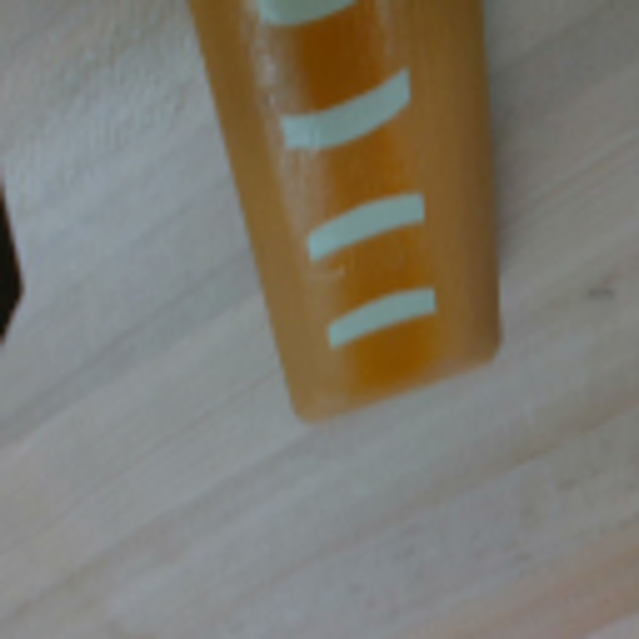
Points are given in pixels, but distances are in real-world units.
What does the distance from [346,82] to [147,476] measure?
0.104 m

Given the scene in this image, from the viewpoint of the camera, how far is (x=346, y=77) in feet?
0.309

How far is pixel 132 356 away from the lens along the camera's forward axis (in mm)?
146

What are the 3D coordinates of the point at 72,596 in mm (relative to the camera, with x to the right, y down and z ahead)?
(-73, 62, 184)

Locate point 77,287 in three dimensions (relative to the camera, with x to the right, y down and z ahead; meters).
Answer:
(-0.054, -0.005, 0.137)

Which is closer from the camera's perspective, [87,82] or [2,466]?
[87,82]

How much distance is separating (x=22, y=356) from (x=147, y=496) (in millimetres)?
43

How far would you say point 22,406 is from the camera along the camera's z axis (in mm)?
151

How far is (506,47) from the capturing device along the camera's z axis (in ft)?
0.386

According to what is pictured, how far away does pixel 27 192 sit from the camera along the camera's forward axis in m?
0.125

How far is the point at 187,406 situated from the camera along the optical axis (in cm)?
15.4

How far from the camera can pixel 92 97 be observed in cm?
11.7

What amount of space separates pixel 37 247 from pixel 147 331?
2.7cm

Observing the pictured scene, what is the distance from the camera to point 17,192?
125 mm

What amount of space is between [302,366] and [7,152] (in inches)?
2.57

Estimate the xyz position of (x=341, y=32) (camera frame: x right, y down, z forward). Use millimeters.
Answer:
(3, -31, 91)

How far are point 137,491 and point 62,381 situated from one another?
0.105 ft

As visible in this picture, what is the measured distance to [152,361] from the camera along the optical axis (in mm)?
147

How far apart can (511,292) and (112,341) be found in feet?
0.305
